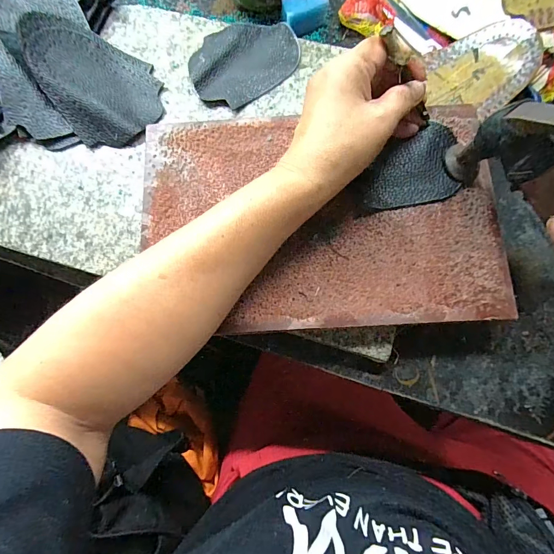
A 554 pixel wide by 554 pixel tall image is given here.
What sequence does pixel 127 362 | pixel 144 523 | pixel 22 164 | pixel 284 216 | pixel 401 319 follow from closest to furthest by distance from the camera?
pixel 127 362 < pixel 284 216 < pixel 401 319 < pixel 22 164 < pixel 144 523

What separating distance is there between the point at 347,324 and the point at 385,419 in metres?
0.29

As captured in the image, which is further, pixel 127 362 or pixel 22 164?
pixel 22 164

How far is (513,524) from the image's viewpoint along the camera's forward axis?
32.4 centimetres

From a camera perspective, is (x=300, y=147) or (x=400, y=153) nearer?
(x=300, y=147)

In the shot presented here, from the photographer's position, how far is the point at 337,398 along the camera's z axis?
0.49 metres

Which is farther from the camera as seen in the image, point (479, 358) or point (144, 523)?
point (144, 523)

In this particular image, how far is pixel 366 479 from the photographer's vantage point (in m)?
0.31

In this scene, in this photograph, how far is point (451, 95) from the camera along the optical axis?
1.086ft

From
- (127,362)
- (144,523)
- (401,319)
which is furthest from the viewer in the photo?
(144,523)

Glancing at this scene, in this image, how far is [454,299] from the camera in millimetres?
264

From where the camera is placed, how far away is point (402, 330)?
0.30 metres

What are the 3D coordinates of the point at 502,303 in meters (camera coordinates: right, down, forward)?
(0.165, 0.019, 0.262)

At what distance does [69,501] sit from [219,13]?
446mm

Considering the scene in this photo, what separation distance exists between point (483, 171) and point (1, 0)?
45.3 centimetres

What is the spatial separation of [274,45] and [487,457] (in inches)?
21.58

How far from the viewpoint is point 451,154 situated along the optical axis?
0.28 m

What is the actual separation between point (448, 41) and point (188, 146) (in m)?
0.27

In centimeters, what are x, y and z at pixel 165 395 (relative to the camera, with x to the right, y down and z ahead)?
(-15.2, 16.1, 49.0)

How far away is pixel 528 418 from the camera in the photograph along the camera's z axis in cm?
27.8

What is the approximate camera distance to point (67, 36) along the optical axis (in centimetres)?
32.6

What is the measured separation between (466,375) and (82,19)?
0.47 m

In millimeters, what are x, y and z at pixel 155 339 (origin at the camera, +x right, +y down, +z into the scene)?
(-72, 37, 213)
